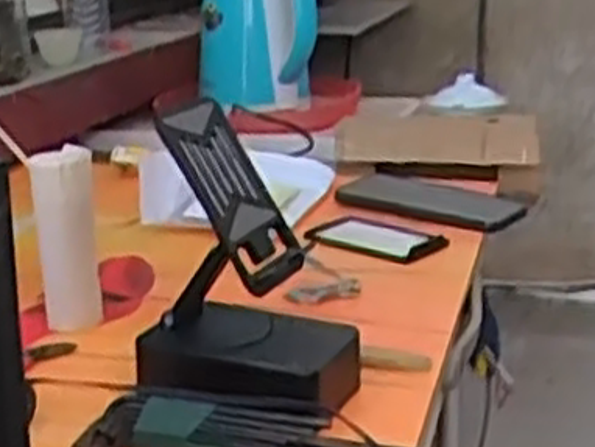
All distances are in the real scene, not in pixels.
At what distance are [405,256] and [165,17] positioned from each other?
3.129 feet

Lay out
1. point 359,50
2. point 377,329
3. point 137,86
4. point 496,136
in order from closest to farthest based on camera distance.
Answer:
point 377,329
point 496,136
point 137,86
point 359,50

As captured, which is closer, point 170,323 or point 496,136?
point 170,323

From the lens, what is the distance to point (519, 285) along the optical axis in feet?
6.850

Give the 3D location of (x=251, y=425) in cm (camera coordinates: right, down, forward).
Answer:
(-2.5, 10.9, 58.5)

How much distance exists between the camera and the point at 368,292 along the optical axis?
81.5cm

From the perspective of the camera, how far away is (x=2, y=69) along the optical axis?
1181mm

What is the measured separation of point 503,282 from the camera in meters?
2.091

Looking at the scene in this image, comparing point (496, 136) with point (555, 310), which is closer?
point (496, 136)

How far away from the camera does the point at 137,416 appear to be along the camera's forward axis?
60.0 cm

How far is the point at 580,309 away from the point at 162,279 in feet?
4.126

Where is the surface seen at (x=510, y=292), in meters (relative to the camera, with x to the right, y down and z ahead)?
(0.398, 0.129, 2.080)

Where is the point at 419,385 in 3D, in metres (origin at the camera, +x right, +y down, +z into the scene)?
(0.074, 0.099, 0.672)

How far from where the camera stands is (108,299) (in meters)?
0.827

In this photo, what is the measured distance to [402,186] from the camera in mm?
1070

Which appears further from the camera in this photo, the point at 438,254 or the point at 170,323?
the point at 438,254

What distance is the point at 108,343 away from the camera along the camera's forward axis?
2.424ft

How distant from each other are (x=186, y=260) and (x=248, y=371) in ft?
0.935

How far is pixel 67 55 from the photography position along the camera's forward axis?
145.3 centimetres

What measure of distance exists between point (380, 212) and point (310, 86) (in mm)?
677

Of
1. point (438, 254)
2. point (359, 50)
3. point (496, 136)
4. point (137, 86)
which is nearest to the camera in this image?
point (438, 254)

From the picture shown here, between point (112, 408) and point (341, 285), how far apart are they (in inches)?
10.01

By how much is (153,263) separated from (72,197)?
176mm
